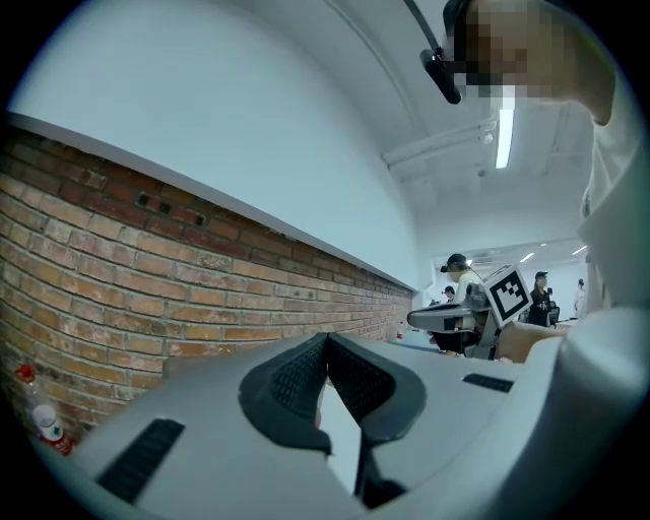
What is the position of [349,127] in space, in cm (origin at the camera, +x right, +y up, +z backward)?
(20.7, 107.3, -101.7)

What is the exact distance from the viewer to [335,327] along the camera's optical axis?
86.6 cm

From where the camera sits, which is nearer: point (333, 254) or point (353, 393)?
point (353, 393)

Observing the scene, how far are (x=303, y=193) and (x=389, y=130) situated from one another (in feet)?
5.928

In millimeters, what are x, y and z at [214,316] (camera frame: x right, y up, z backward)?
(-357, -187, -421)

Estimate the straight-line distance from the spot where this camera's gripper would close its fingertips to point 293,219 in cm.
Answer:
48.0

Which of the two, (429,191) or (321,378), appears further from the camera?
(429,191)

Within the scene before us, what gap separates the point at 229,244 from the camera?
48.3 centimetres

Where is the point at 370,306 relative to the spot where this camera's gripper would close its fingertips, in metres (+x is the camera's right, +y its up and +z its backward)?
(0.372, -0.340, -1.109)

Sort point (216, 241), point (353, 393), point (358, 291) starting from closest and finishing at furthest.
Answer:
point (353, 393)
point (216, 241)
point (358, 291)

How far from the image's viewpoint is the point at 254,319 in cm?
52.2

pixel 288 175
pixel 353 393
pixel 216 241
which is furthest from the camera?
pixel 288 175

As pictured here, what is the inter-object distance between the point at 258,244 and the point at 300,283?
26.3cm

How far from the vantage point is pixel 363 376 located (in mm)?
70

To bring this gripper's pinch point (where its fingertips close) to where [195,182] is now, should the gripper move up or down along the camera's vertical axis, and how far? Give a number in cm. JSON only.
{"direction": "up", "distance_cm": 25.4}

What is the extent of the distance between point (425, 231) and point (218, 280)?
10.459 ft

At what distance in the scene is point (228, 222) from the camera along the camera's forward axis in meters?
0.484

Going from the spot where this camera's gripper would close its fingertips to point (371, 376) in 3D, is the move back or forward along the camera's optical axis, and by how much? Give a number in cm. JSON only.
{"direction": "back", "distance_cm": 4.4}

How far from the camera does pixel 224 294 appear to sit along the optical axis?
457 mm

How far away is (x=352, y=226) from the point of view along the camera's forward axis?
845 millimetres

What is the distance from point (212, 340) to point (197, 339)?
5.0 centimetres

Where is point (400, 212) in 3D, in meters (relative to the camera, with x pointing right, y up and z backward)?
(0.971, 0.591, -1.799)

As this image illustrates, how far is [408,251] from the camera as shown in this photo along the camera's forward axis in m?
1.935

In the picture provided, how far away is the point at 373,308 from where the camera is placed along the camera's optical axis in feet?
4.125

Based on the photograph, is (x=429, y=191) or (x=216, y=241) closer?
(x=216, y=241)

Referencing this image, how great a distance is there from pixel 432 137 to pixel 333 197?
144.4 cm

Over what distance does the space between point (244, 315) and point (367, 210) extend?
950 millimetres
